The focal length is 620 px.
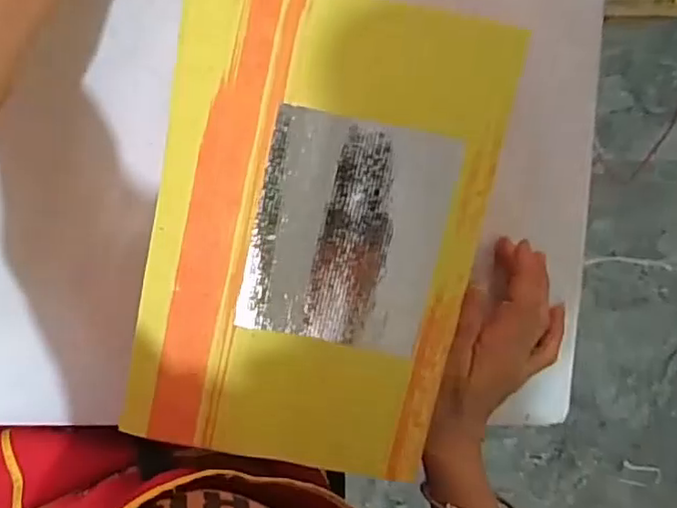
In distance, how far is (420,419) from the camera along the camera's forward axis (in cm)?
32.5

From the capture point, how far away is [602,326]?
4.684 ft

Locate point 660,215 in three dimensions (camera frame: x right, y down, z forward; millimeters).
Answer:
(662, -78, 1410)

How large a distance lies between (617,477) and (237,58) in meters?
1.517

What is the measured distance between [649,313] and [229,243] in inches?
52.87

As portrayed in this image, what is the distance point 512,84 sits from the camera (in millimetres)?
296

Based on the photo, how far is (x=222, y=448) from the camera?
31.2cm

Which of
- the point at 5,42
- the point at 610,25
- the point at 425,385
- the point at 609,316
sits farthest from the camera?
the point at 609,316

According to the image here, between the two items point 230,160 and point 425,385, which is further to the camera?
point 425,385

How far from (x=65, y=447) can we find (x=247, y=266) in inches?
10.34

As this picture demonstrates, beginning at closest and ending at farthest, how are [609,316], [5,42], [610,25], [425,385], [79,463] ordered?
[5,42]
[425,385]
[79,463]
[610,25]
[609,316]

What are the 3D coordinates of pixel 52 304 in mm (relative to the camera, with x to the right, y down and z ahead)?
(-204, 36, 420)

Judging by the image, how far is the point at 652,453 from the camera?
1510 millimetres

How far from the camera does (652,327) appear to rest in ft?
4.716

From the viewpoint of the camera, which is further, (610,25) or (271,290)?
(610,25)

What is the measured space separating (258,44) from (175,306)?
0.424 feet

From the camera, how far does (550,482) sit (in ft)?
4.826

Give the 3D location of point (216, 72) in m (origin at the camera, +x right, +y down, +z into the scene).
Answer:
(-0.057, -0.083, 0.283)

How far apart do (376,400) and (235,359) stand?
7.4 cm

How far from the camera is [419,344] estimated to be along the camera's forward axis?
12.42 inches

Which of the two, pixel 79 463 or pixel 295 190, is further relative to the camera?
pixel 79 463

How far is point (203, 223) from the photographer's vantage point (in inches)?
11.53

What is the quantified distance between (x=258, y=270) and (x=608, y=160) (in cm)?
122.7
